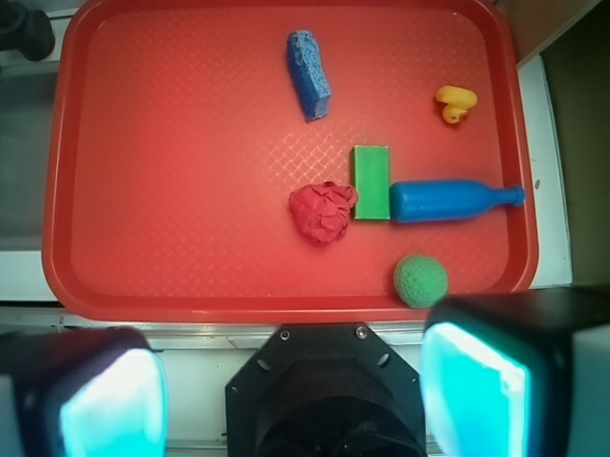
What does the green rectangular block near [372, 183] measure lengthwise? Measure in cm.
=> 6.4cm.
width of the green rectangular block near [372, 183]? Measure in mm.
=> 32mm.
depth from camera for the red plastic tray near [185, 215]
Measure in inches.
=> 11.9in.
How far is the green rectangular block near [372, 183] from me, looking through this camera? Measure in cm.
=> 29.5cm.
